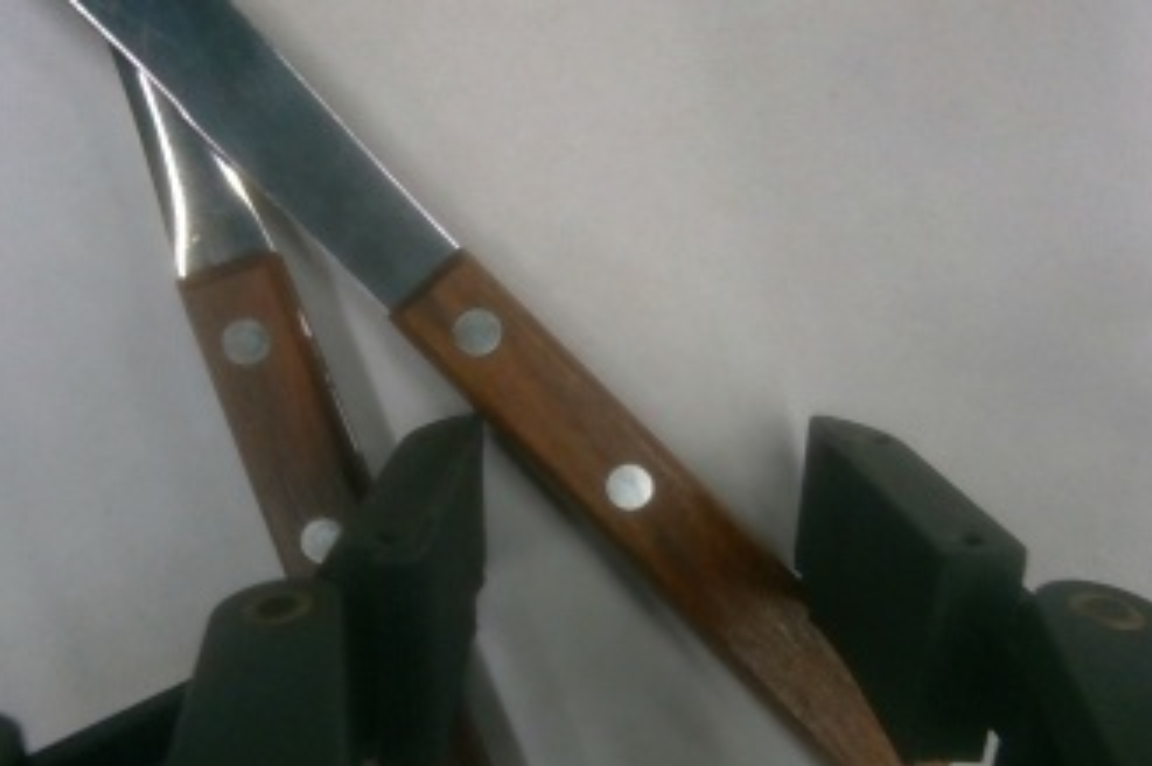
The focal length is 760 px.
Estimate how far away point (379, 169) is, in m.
0.101
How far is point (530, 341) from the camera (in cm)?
10.3
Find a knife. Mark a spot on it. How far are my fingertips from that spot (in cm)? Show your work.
Where the fingertips would meet: pixel (633, 464), depth ≈ 11.2 cm
Knife: pixel (190, 40), depth ≈ 9.3 cm
Ahead = object depth − fingertip depth = 9.3 − 11.2 = -1.9 cm
Right of the fingertips ≈ -5.6 cm
Down from the fingertips ≈ -5.3 cm
Straight-line distance = √(ahead² + right² + down²) = √((-1.9)² + (-5.6)² + (-5.3)²) = 7.9 cm
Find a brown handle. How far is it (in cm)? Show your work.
Pixel: (565, 424)
Edges: (644, 569), (714, 501)
Size in the image = √((714 − 644)² + (569 − 501)²) = 98 px
Real size ≈ 1.3 cm
Distance from the camera = focal length × real size / size in the image = 760 × 1.3 / 98 = 10.1 cm
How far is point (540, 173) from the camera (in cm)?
10.7
